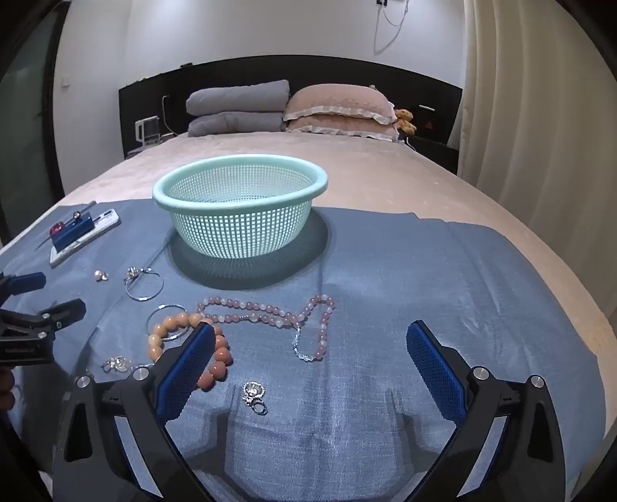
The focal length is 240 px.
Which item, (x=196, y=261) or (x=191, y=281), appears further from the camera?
(x=196, y=261)

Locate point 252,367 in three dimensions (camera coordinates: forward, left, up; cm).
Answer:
(15.0, 3.9, -7.7)

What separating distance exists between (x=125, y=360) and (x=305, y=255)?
20.9 centimetres

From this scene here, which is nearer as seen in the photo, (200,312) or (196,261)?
(200,312)

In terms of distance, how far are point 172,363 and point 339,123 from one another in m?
1.42

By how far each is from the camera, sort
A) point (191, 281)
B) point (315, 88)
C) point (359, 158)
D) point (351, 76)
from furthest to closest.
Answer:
point (351, 76) → point (315, 88) → point (359, 158) → point (191, 281)

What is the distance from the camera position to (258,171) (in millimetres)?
341

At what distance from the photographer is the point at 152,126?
1.28 meters

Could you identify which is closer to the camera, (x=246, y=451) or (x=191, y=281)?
(x=246, y=451)

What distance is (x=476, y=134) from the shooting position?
1054mm

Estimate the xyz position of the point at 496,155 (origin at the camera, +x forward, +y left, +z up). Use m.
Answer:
(0.926, -1.064, 0.574)

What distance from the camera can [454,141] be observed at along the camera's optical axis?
54.88 inches

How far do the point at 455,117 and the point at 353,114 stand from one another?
39.01 inches

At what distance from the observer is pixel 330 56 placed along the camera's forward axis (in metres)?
1.22

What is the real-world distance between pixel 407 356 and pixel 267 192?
0.29 metres

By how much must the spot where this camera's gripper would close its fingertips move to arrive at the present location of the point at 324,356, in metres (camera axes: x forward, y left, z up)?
(0.032, -0.011, -0.035)

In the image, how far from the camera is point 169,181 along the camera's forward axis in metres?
0.25

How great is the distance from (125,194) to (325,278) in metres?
0.49

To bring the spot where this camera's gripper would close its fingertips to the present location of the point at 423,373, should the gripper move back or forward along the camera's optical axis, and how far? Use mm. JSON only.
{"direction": "back", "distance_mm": 44}

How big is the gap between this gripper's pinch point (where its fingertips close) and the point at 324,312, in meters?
0.07

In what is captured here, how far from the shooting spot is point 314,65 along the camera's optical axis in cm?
125.8

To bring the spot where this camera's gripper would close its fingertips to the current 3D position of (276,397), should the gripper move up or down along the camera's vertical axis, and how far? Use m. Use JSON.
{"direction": "down", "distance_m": 0.053}

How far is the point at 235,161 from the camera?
329mm

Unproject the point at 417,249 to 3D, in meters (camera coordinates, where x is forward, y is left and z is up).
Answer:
(0.274, -0.136, 0.010)

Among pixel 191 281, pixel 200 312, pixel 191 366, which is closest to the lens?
pixel 191 366

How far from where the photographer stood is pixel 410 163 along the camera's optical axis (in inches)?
29.26

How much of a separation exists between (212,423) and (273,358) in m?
0.07
